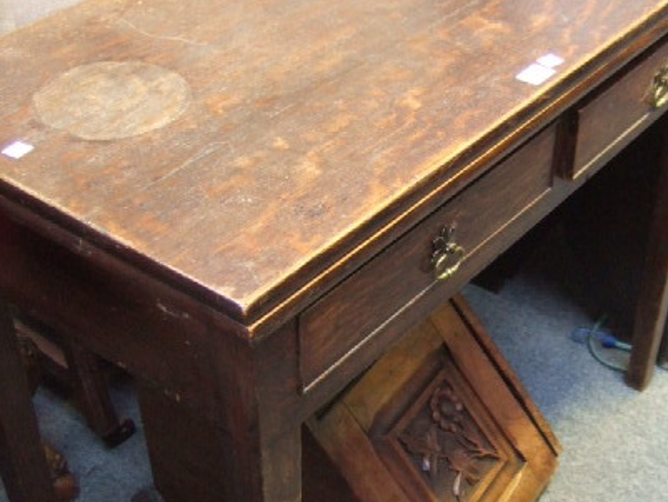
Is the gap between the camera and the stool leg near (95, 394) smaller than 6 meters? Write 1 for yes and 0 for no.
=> 1
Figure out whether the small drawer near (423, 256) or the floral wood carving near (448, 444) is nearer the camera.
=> small drawer
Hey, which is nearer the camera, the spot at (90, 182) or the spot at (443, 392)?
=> spot at (90, 182)
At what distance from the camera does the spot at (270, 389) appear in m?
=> 1.82
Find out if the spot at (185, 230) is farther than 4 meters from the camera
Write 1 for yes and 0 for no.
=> 0
